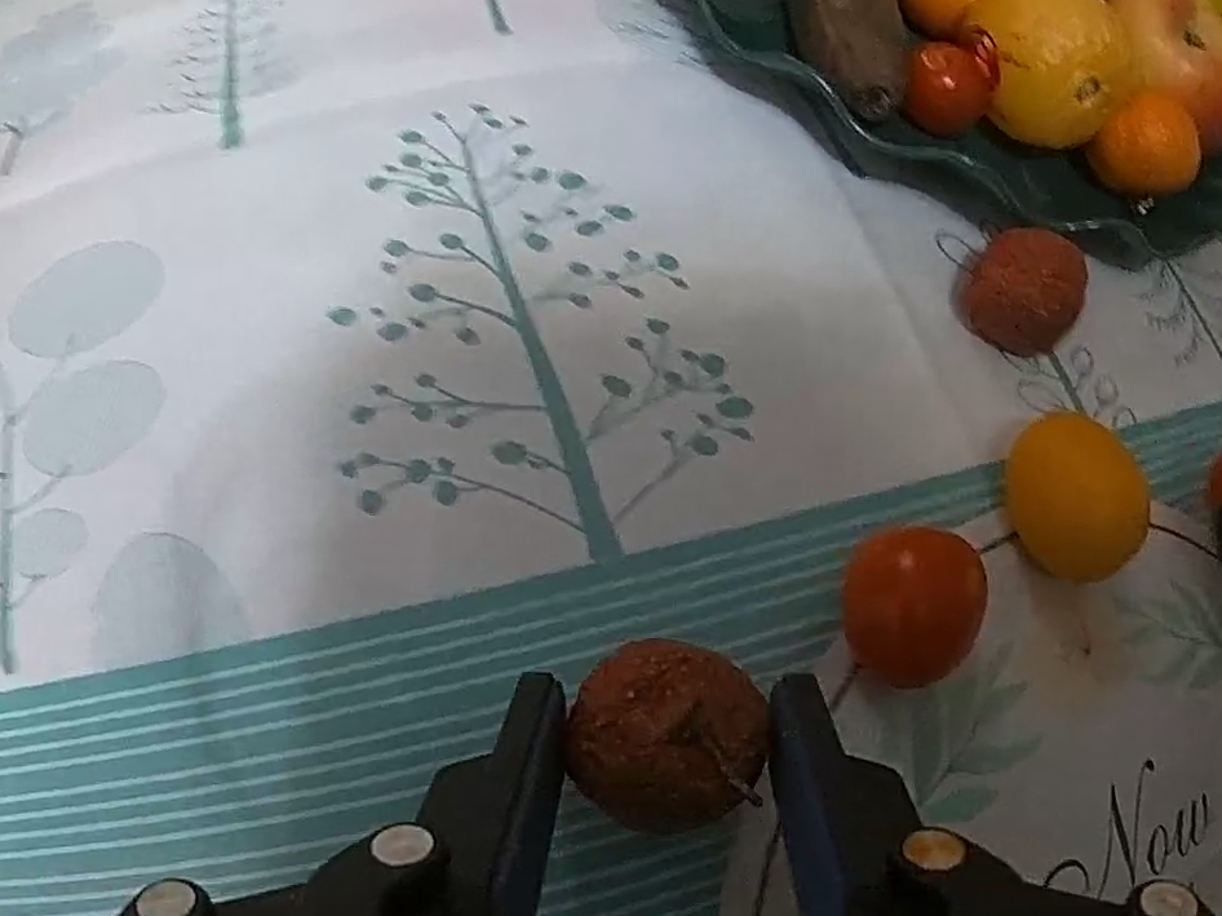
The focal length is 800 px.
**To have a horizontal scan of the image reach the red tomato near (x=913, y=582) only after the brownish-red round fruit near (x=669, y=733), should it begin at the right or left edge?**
left

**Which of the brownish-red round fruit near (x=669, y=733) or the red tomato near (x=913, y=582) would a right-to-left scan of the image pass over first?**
the red tomato

